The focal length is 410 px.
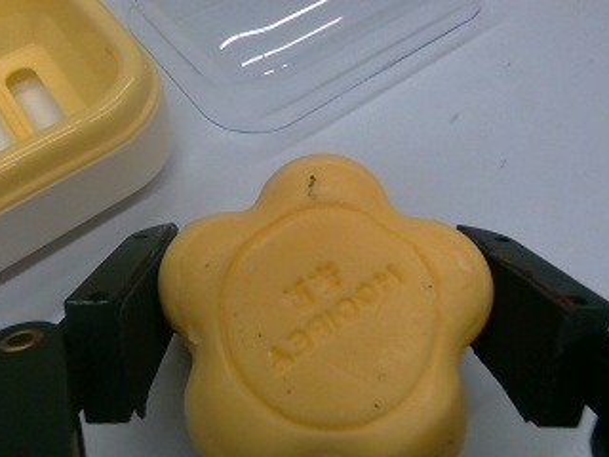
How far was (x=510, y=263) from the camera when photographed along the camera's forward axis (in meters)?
0.079

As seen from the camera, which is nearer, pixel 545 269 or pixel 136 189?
pixel 545 269

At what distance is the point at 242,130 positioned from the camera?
5.34 inches

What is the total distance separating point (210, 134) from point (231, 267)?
0.079m

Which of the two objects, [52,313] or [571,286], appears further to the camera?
[52,313]

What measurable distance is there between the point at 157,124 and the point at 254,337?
0.216 feet

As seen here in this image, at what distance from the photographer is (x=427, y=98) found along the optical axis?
147 millimetres

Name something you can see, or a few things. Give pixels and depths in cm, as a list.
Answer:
- flower-shaped soap [326, 309]: 6.6 cm

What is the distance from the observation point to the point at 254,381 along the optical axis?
0.205 feet

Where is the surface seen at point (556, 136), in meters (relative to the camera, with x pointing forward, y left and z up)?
(0.142, -0.083, 0.031)

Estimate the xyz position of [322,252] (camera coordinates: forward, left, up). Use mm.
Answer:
(68, -3, -4)

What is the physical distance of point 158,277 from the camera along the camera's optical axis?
0.246ft

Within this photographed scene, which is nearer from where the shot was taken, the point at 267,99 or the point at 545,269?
the point at 545,269

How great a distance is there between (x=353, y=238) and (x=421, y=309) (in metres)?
0.015

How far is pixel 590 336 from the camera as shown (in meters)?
0.068

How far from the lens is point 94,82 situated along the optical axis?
0.122 m

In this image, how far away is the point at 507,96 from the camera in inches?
5.90
